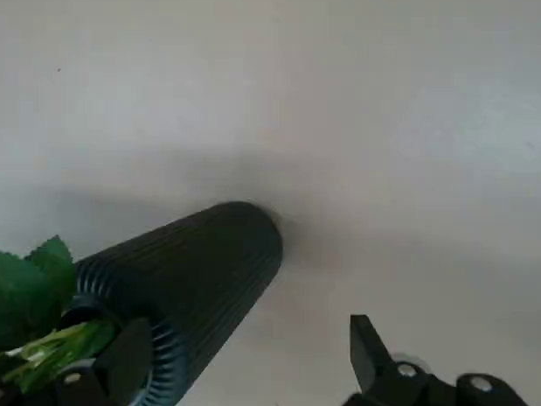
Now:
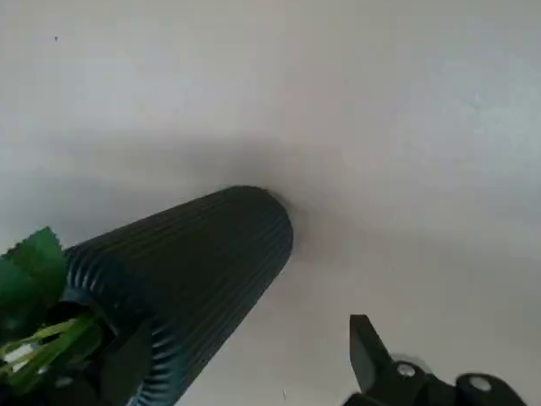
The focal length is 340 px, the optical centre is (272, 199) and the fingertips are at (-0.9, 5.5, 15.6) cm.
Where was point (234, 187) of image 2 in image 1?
[228, 203]
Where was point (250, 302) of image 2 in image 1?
[247, 305]
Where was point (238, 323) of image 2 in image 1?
[236, 324]
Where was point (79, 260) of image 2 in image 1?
[88, 269]
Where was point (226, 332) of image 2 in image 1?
[225, 334]
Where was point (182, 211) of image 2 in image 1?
[182, 225]
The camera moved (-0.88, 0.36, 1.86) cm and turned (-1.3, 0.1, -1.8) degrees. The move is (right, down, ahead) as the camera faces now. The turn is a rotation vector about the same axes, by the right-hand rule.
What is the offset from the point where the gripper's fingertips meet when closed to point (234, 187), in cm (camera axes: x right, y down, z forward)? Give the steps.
Match in image 1: (228, 203)
Lens distortion: small
With the camera's turn undone = (228, 203) rotated by (1.3, -0.1, 1.8) degrees = (227, 194)
Shift in x = 227 − 234 = -7 px, too small to triangulate
Estimated depth ≈ 31.6 cm
Right of the camera = (x − centre x) × depth / focal length = (234 − 272) × 31.6 / 340 = -3.5 cm
Down from the camera = (y − centre y) × depth / focal length = (187 − 199) × 31.6 / 340 = -1.1 cm
Offset = (right, down, depth) − fingertips = (-3.5, -1.1, 31.6) − (-0.9, 5.5, 15.6) = (-2.6, -6.6, 16.0) cm
Would closing now pinch that exact spot? no
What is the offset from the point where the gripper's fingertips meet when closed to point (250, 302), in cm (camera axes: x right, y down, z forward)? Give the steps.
Match in image 1: (247, 305)
Lens distortion: small
With the camera's turn undone = (247, 305) rotated by (1.3, -0.1, 1.8) degrees = (243, 296)
Shift in x = 243 − 250 = -7 px, too small to triangulate
Estimated depth ≈ 21.8 cm
Right of the camera = (x − centre x) × depth / focal length = (250 − 272) × 21.8 / 340 = -1.4 cm
Down from the camera = (y − centre y) × depth / focal length = (302 − 199) × 21.8 / 340 = 6.6 cm
Offset = (right, down, depth) − fingertips = (-1.4, 6.6, 21.8) − (-0.9, 5.5, 15.6) = (-0.5, 1.1, 6.2) cm
Would closing now pinch that exact spot? no
